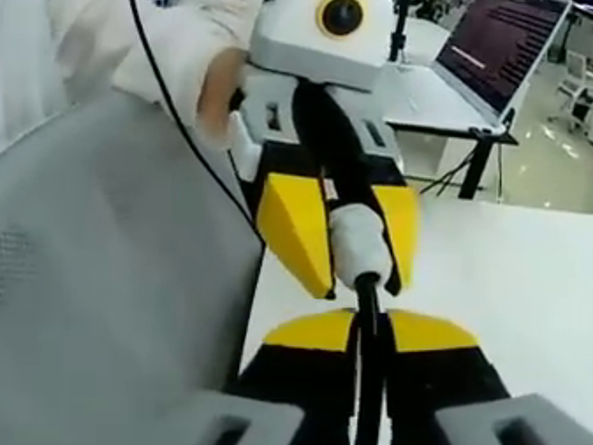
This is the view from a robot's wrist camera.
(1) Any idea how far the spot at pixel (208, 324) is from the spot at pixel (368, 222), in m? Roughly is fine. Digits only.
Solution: 0.26
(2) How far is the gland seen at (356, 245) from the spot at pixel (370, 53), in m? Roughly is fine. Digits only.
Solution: 0.11
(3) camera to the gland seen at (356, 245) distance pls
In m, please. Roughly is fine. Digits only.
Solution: 0.14
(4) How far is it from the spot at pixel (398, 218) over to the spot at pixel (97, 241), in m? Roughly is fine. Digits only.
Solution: 0.21
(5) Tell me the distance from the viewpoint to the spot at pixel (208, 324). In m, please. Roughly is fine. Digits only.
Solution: 0.36
